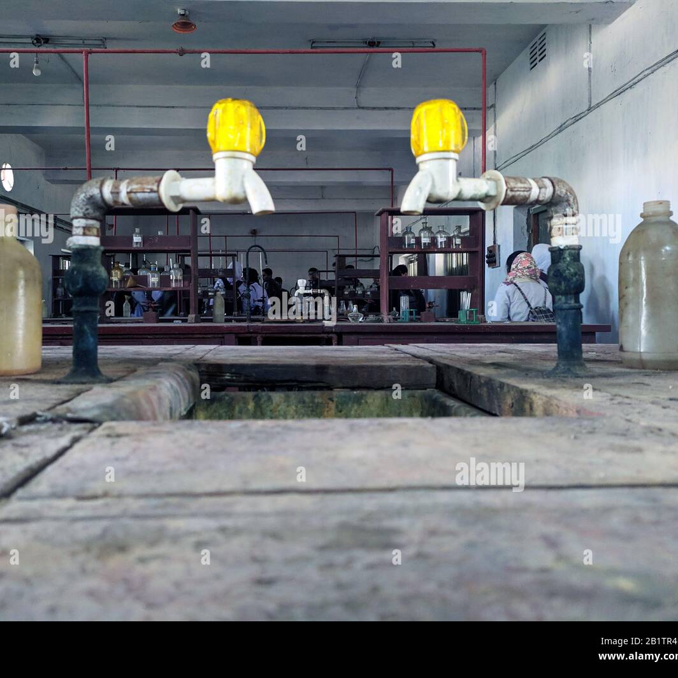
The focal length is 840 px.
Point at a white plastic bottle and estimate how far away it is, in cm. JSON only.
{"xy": [657, 292], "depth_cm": 105.8}
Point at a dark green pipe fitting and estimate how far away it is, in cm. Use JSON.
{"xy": [85, 313], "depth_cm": 98.8}
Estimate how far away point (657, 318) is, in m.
1.071
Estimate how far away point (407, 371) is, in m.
1.211
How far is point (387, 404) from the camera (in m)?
1.215
